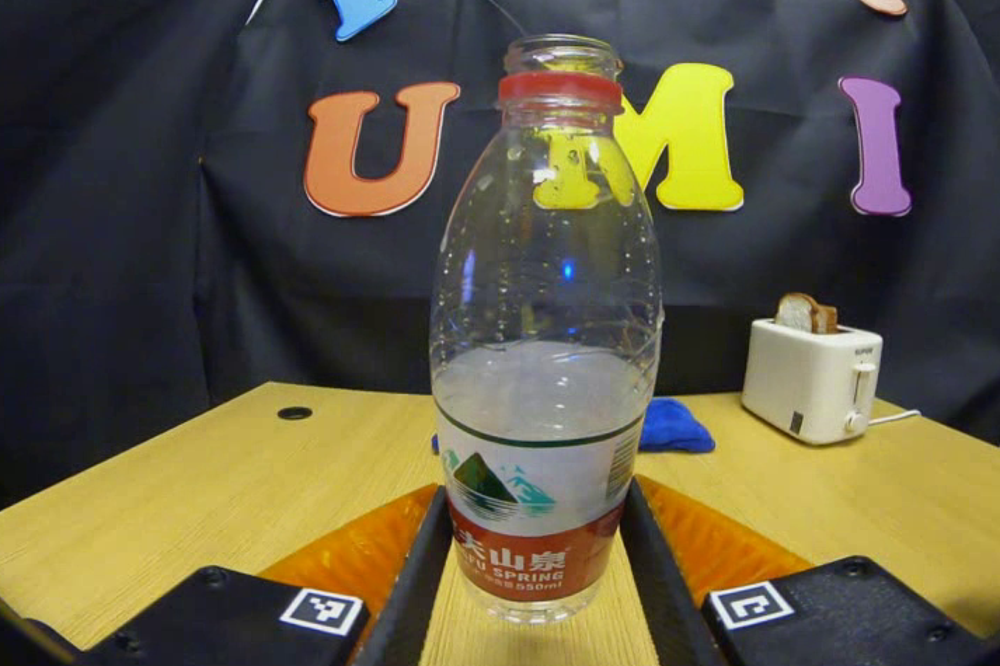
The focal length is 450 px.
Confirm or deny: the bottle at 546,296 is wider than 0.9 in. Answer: Yes
